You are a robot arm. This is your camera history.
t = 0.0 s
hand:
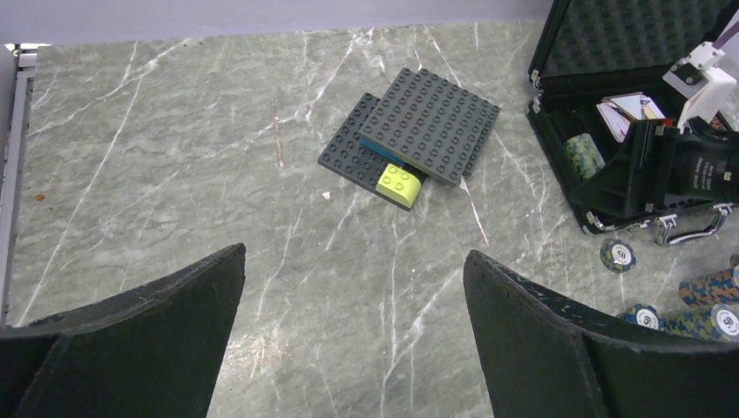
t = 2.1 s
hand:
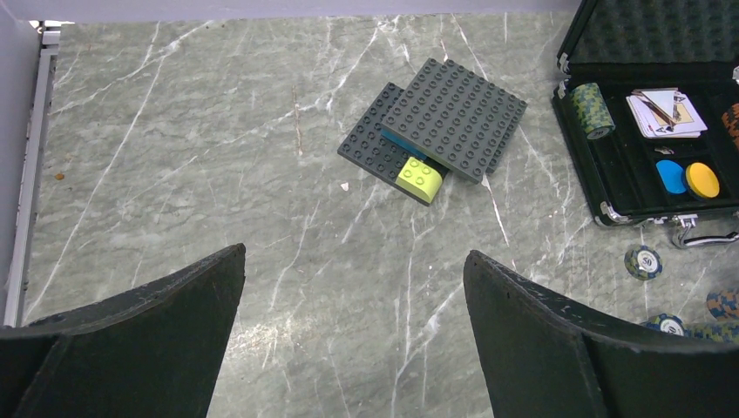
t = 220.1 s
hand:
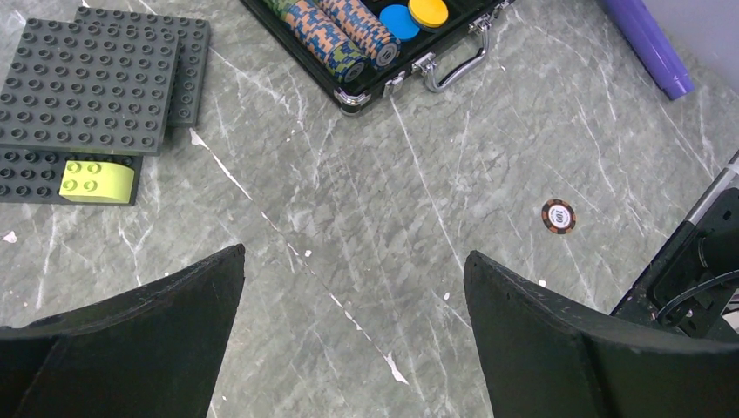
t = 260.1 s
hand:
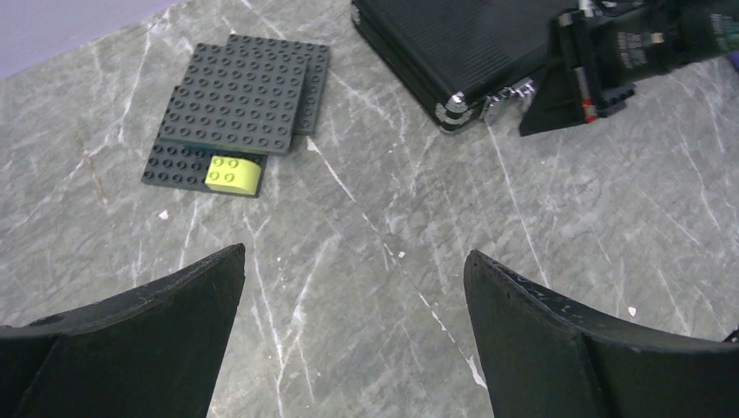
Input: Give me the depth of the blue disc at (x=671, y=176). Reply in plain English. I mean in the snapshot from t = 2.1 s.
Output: The blue disc at (x=671, y=176) lies at roughly 50.0 cm from the camera.
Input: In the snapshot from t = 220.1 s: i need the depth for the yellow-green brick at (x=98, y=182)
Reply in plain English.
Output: The photo places the yellow-green brick at (x=98, y=182) at a depth of 32.3 cm.
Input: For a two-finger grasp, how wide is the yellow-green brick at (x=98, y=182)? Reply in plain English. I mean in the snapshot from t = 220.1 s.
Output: The yellow-green brick at (x=98, y=182) measures 3.7 cm across.
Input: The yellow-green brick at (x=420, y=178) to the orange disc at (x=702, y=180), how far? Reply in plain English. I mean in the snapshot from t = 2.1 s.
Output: The Euclidean distance from the yellow-green brick at (x=420, y=178) to the orange disc at (x=702, y=180) measures 38.9 cm.
